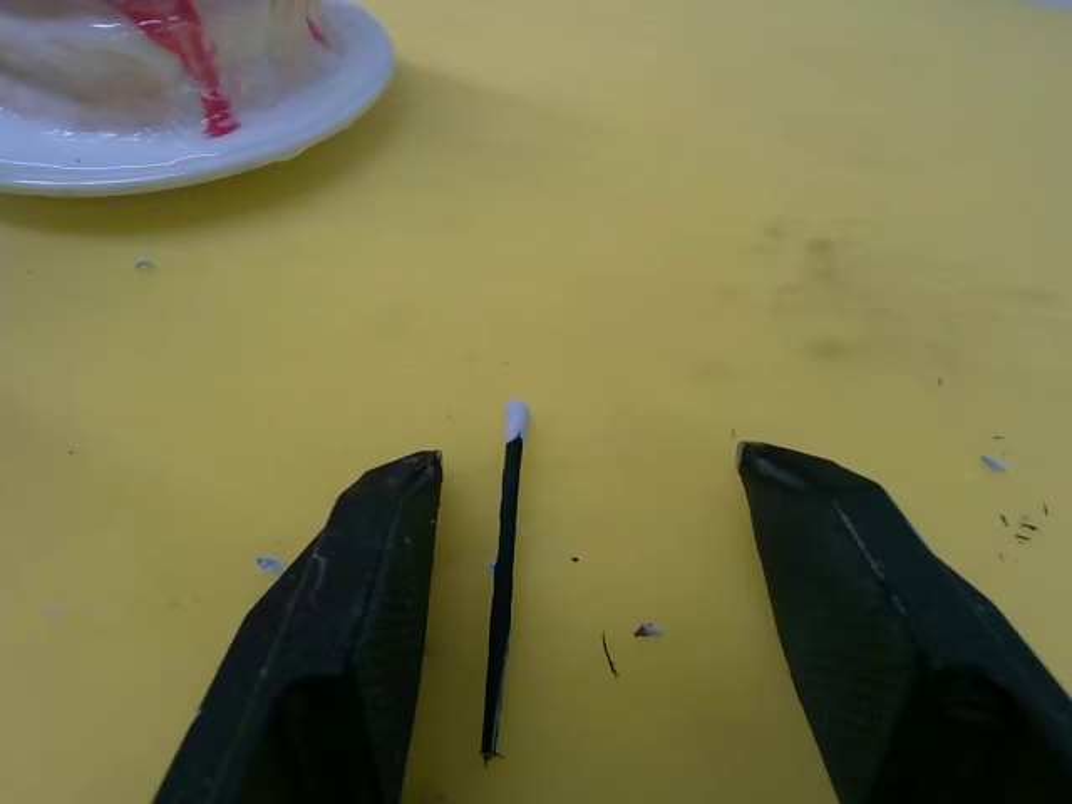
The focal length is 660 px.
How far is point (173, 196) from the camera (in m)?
0.151
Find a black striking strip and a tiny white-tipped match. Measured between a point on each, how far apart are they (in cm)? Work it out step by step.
Black striking strip: at (511, 469), depth ≈ 10.7 cm
Tiny white-tipped match: at (515, 411), depth ≈ 11.3 cm
Offset in the image plane ≈ 0.9 cm
Depth offset = 11.3 − 10.7 = 0.6 cm
Total distance = √(offset in the image plane² + depth offset²) = √(0.9² + 0.6²) = 1.1 cm
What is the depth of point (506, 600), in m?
0.094
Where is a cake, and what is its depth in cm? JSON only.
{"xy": [87, 66], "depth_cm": 12.8}
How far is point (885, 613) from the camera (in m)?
0.065
